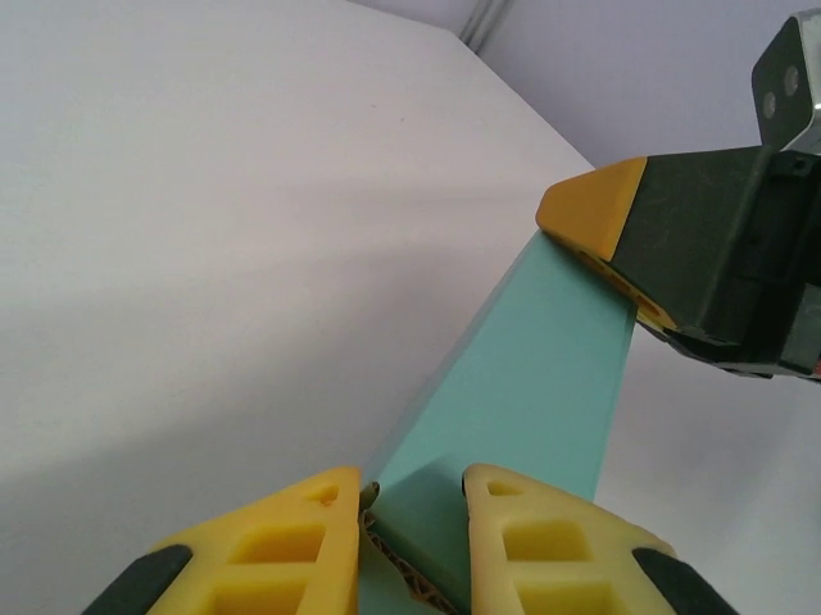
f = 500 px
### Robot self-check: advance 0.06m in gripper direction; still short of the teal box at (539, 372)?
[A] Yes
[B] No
[B] No

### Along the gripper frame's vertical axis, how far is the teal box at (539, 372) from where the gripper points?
Up by 0.005m.

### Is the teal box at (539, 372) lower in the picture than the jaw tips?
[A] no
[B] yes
[A] no

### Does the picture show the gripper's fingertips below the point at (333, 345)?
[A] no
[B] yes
[B] yes

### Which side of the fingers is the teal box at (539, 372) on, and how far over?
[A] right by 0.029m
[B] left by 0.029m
[A] right by 0.029m

